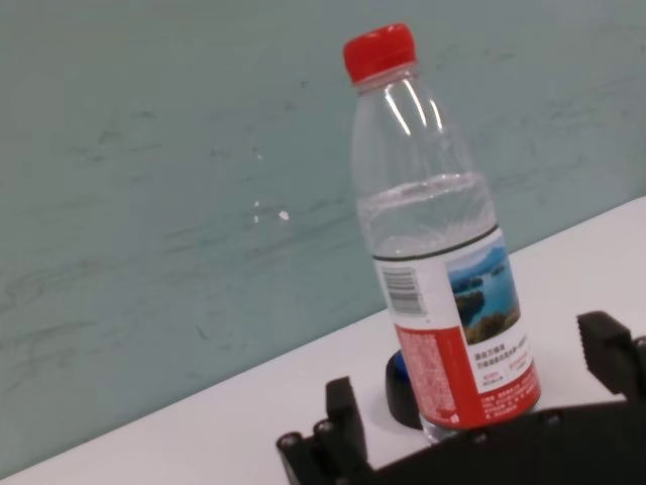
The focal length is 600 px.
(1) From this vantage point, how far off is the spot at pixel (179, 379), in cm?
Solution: About 54.1 centimetres.
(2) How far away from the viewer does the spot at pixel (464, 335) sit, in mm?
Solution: About 282 millimetres.
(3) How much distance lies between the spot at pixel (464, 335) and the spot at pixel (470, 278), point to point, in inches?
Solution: About 1.1 inches.
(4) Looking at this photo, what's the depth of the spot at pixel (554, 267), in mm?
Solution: About 592 millimetres.
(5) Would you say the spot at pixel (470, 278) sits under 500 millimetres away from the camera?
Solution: Yes.
